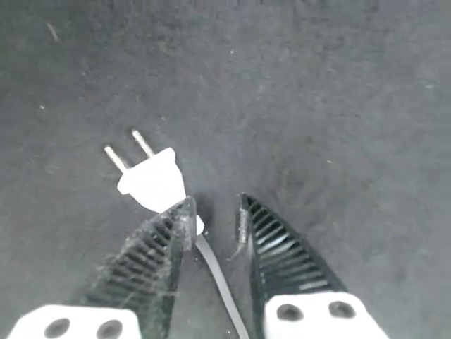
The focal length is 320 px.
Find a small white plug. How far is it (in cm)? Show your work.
Location: (153, 181)
Edges: (119, 180), (174, 161)
Size in the image = √((174 − 119)² + (180 − 161)²) = 58 px
Physical size ≈ 2.5 cm
Depth = focal length × physical size ÷ size in the image = 320 × 2.5 ÷ 58 = 13.8 cm
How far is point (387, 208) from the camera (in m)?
0.149
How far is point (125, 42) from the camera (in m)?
0.112
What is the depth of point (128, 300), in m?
0.080
